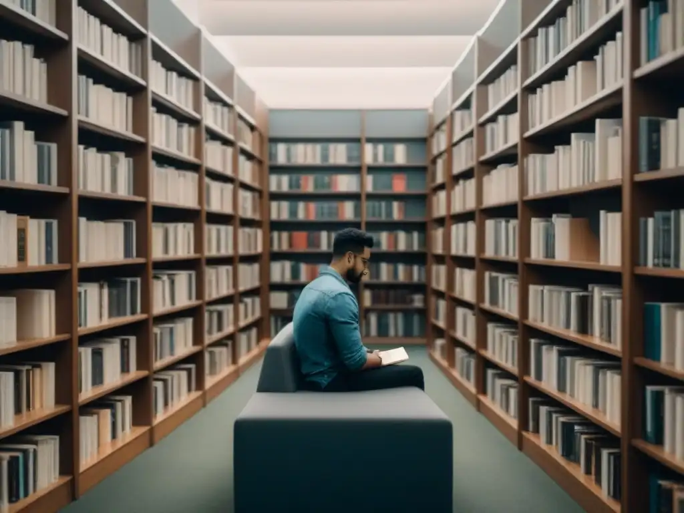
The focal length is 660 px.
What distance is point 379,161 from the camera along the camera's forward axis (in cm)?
925

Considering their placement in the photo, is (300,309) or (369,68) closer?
(300,309)

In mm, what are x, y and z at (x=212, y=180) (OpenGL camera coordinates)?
(-1256, 733, -6395)

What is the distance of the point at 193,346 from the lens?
576cm

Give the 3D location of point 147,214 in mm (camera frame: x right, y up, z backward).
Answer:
(-1345, 293, -4566)

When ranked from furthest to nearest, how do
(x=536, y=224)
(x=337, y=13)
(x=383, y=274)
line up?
1. (x=383, y=274)
2. (x=337, y=13)
3. (x=536, y=224)

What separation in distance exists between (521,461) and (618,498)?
1.15 metres

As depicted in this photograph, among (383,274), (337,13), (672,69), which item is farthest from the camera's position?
(383,274)

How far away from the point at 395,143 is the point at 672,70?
6920 mm

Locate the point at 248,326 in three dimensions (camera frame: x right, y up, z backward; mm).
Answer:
(-1170, -870, -8242)

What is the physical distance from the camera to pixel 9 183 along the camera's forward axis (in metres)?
2.93

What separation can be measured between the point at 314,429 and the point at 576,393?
5.53 ft

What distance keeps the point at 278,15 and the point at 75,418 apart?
4.55 metres

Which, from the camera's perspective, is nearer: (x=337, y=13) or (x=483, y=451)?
(x=483, y=451)

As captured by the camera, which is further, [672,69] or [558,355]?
[558,355]

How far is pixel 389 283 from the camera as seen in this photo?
937 cm

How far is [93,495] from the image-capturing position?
11.8 feet

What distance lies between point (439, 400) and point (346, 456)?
3307 mm

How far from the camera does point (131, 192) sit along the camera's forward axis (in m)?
4.52

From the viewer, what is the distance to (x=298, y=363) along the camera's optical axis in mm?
3580

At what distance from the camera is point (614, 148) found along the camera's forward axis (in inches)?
125

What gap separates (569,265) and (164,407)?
123 inches

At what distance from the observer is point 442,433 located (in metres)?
2.82
